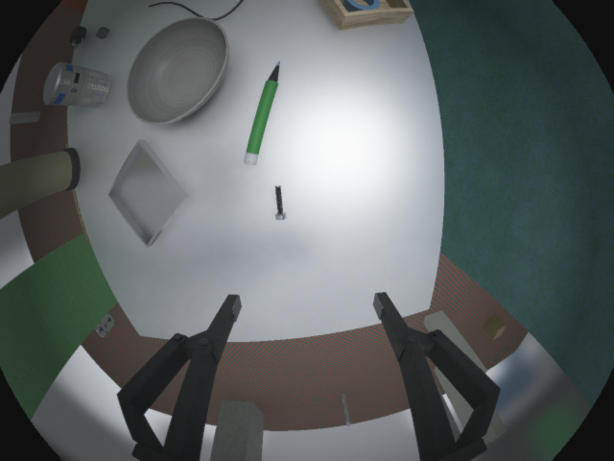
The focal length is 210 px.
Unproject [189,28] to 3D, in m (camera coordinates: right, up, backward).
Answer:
(-0.156, 0.268, -0.150)

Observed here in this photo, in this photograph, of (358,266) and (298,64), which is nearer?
(298,64)

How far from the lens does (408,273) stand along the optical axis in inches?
12.83

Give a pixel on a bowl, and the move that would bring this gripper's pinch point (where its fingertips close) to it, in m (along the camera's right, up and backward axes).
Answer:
[177, 70], offset (-0.183, 0.269, -0.073)

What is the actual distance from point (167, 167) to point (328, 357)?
1927 mm

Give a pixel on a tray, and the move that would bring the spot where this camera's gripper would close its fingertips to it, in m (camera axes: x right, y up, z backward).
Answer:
[146,193], offset (-0.249, 0.100, -0.133)

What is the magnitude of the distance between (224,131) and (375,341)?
1915 mm

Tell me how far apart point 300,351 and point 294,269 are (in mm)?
1635

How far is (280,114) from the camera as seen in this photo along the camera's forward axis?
9.25 inches

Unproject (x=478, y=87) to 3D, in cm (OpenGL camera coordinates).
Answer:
(36.6, 30.5, -26.3)

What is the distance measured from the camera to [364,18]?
16.5 cm

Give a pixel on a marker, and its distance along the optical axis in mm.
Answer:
(262, 117), 221 mm

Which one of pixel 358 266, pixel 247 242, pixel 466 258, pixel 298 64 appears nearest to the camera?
pixel 298 64

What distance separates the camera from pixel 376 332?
1.572 meters

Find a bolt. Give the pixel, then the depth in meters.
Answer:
(279,205), 0.265 meters

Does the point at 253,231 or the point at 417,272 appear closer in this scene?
the point at 253,231

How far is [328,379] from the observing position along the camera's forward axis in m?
1.811

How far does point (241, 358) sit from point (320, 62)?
209.8 cm

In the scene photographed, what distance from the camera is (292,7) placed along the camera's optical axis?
173mm

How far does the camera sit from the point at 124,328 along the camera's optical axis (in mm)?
1525

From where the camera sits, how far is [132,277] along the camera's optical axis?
12.07 inches
